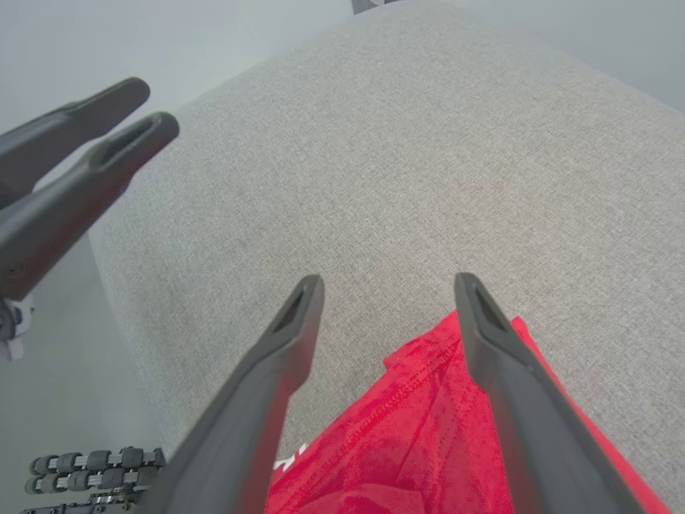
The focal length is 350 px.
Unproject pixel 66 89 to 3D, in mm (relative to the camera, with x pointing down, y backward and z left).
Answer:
(-257, -557, 424)

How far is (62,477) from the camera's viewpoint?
402mm

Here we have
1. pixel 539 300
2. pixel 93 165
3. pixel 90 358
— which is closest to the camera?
pixel 93 165

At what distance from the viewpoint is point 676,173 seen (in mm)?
234

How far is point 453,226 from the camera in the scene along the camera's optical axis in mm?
247

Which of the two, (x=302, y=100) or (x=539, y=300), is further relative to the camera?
(x=302, y=100)

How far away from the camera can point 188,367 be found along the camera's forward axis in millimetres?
262

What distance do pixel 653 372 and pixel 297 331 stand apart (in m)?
0.208

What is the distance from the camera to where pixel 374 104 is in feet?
1.092

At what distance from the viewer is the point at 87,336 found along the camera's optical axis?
72.0cm

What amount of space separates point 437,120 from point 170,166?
26.2 centimetres

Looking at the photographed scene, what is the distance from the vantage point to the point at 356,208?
0.275m

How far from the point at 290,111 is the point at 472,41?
0.207 metres

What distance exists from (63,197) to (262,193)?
19.3 cm

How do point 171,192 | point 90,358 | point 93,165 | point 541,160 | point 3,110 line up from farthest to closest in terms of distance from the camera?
point 90,358, point 3,110, point 171,192, point 541,160, point 93,165

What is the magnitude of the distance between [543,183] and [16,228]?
0.947 feet

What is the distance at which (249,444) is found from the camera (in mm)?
64

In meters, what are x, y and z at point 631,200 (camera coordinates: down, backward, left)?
(-0.040, -0.228, -0.205)

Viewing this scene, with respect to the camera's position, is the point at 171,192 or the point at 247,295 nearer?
the point at 247,295

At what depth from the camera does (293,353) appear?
8.4 centimetres

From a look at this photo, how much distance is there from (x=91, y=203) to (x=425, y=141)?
0.796 ft

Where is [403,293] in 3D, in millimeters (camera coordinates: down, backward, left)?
(24, -232, -41)

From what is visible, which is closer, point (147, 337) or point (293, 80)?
point (147, 337)
